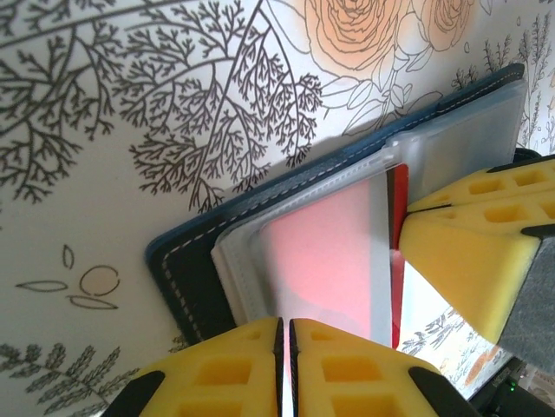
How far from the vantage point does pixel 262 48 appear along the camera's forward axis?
7.2cm

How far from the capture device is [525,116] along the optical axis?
0.571 ft

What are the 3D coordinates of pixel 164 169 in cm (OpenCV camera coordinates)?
(-2.4, -0.8, 6.9)

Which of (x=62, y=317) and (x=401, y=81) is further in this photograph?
(x=401, y=81)

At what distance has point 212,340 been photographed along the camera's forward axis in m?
0.08

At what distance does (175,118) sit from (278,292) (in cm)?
5.6

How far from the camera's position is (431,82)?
114 mm

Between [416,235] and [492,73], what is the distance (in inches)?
3.22

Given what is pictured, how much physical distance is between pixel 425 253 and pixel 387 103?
0.05 m

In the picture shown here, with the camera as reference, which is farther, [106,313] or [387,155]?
[387,155]

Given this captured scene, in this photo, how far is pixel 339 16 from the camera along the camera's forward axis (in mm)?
81

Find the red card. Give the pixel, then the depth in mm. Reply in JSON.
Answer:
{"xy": [325, 252], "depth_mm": 102}

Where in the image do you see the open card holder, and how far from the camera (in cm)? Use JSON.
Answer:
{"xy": [173, 269], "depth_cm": 7.7}

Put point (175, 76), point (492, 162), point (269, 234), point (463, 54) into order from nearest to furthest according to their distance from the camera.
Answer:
point (175, 76) → point (269, 234) → point (463, 54) → point (492, 162)

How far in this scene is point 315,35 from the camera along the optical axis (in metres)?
0.08

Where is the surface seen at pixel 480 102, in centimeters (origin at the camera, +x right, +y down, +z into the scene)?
(7.5, -4.0, 12.5)

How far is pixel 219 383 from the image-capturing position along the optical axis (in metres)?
0.07

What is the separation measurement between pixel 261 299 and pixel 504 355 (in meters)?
0.42

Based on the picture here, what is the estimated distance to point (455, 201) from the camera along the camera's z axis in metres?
0.11
